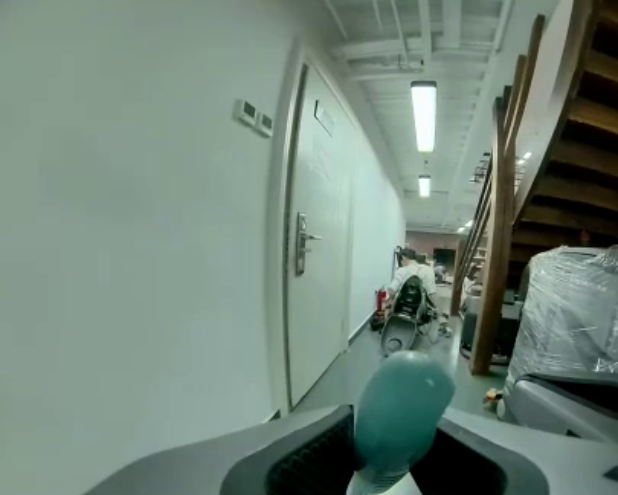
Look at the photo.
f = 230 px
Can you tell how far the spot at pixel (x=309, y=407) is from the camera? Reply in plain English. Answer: Around 1.31 m.
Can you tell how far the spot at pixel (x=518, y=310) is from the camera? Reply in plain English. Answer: Around 1.50 m.
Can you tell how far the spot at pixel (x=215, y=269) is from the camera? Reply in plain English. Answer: Around 0.88 m.
